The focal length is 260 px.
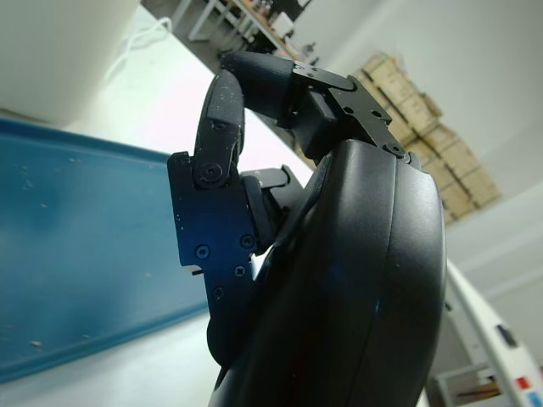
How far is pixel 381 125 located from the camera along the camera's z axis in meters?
0.093

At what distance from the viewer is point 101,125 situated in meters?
0.254

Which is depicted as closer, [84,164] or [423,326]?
[423,326]

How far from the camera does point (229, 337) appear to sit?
0.066 meters

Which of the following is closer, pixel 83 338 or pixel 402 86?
pixel 83 338

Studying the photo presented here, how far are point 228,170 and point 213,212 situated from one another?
0.044ft

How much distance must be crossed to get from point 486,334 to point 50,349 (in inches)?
60.63

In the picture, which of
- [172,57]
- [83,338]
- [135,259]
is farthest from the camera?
[172,57]

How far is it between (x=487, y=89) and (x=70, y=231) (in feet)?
11.825

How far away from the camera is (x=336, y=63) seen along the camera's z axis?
3026 millimetres

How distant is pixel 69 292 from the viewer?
0.503 ft

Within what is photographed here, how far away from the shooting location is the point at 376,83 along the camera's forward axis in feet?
8.924

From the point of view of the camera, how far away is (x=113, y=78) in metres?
0.314

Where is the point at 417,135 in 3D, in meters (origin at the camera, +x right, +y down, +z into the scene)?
(1.676, -0.712, 2.786)

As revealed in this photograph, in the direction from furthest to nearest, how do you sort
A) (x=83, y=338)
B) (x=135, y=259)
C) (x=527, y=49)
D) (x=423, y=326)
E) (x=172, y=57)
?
(x=527, y=49)
(x=172, y=57)
(x=135, y=259)
(x=83, y=338)
(x=423, y=326)

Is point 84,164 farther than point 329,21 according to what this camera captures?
No

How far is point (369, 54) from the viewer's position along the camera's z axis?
2.852 meters

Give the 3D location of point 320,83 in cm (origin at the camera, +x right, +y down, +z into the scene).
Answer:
(2.3, -4.8, 10.4)

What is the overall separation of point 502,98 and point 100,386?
12.148 feet

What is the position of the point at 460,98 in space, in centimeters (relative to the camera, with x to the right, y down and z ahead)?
(207.0, -107.5, 267.5)

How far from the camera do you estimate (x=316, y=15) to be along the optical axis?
9.496 feet

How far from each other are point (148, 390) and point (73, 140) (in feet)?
0.637

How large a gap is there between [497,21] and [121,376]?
368.8cm
